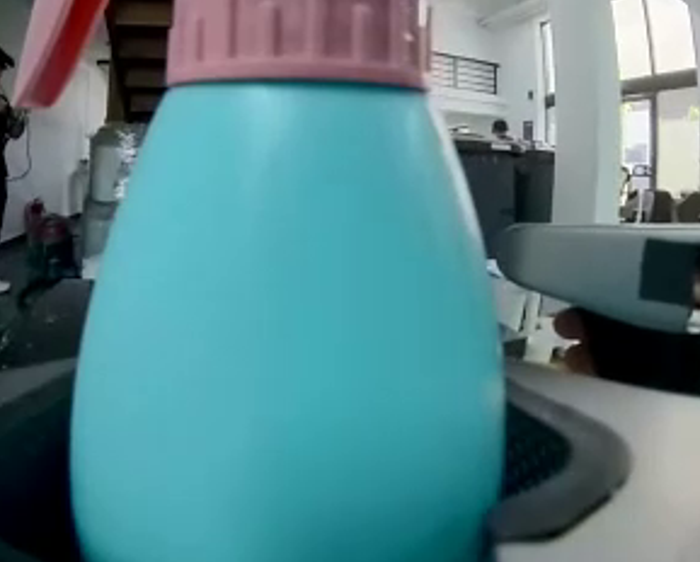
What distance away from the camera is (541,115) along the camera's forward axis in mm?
7196

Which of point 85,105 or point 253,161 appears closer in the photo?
point 253,161

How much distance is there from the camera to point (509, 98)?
7.06 meters

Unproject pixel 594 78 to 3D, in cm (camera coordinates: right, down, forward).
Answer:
(111.9, -80.7, 132.9)

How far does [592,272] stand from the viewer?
123 millimetres

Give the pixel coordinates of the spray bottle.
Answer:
(296,364)

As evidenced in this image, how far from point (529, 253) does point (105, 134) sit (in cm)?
198.2

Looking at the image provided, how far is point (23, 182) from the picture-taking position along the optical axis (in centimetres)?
263.9

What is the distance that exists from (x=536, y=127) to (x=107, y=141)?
8293 mm

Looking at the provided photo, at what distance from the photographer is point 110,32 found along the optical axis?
5.124 ft

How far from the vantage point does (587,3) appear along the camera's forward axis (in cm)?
123.2

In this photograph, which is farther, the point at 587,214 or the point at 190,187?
the point at 587,214

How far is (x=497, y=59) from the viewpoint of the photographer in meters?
6.75

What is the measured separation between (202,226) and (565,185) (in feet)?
6.18

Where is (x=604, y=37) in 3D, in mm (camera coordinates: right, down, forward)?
(1226, -1012, 1297)

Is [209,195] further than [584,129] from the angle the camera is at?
No

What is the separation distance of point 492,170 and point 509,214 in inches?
9.70

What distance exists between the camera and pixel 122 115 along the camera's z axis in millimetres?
2236
